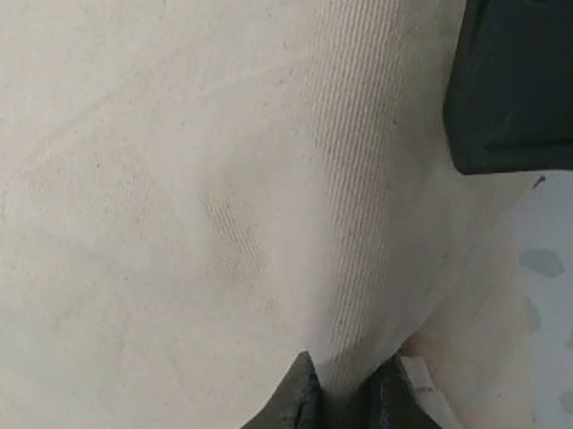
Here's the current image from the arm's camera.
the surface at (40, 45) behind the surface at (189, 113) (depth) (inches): 1
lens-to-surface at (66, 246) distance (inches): 8
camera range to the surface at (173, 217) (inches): 7
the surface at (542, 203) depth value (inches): 8
